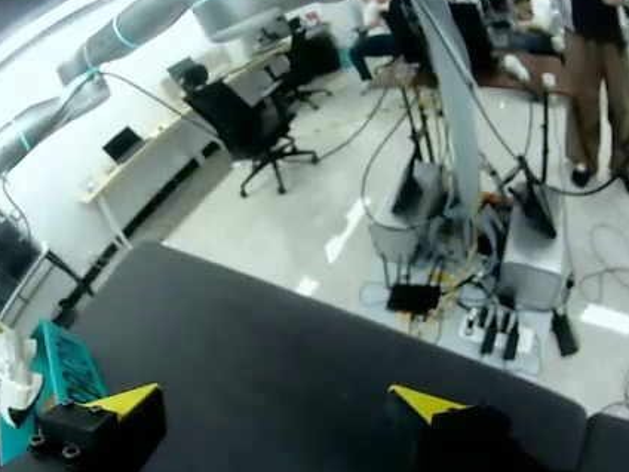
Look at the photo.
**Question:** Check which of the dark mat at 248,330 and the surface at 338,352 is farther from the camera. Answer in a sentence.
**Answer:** Of the two, the dark mat at 248,330 and the surface at 338,352, the farther is the dark mat at 248,330.

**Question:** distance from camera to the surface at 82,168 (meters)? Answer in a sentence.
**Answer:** Seen from the camera, the surface at 82,168 lies at a depth of 2.384 m.

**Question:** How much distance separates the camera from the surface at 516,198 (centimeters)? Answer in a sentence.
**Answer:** From the viewpoint of this photo, the surface at 516,198 is 98.5 cm away.

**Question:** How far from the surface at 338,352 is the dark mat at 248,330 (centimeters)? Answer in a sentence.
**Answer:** A straight line from the dark mat at 248,330 to the surface at 338,352 would be 17.0 cm long.

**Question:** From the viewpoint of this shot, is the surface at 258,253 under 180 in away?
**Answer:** Yep.

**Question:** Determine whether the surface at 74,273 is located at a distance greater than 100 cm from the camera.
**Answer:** Yep.

